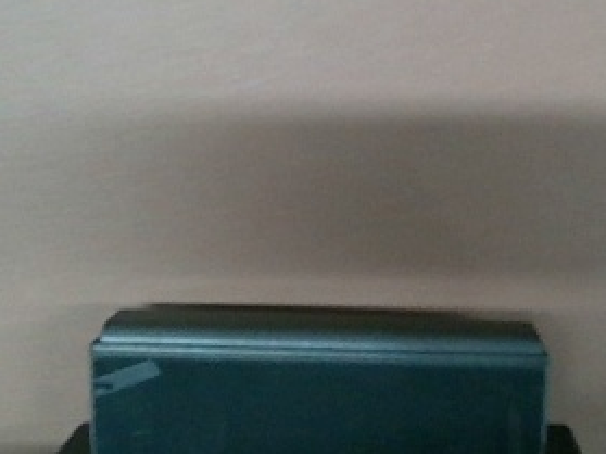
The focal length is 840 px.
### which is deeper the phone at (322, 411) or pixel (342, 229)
pixel (342, 229)

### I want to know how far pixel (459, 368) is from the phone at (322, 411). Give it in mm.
22 millimetres

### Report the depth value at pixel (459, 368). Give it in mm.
130 millimetres

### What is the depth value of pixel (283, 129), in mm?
150 millimetres

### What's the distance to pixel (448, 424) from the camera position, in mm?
131 millimetres

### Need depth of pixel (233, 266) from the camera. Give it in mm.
155 millimetres

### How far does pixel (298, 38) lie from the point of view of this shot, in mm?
146 millimetres

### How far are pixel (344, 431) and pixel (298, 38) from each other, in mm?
66 millimetres

